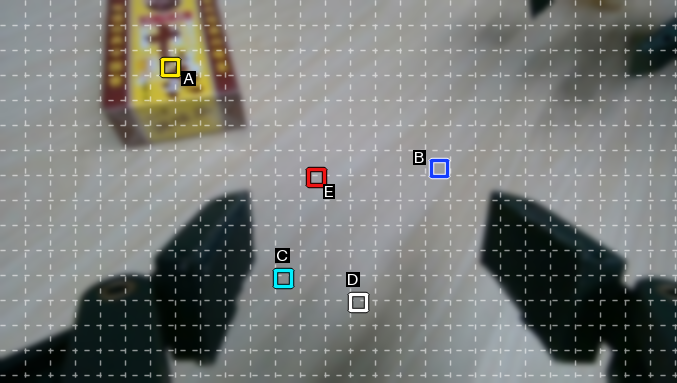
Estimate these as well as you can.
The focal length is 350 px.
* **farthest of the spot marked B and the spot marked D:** The spot marked B
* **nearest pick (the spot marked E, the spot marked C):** The spot marked C
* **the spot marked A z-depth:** 16.6 centimetres
